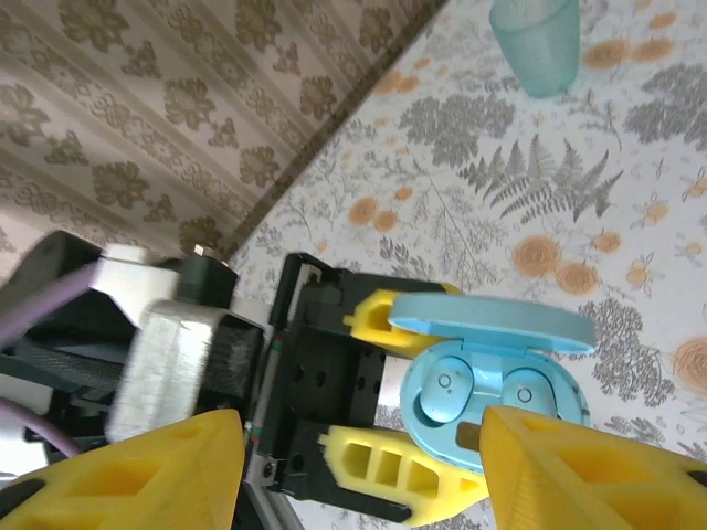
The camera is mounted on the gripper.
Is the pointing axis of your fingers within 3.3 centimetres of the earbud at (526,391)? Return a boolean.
false

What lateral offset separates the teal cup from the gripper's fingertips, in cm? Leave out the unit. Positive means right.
16.2

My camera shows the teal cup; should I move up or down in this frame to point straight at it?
up

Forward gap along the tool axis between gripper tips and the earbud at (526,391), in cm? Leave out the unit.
3.1

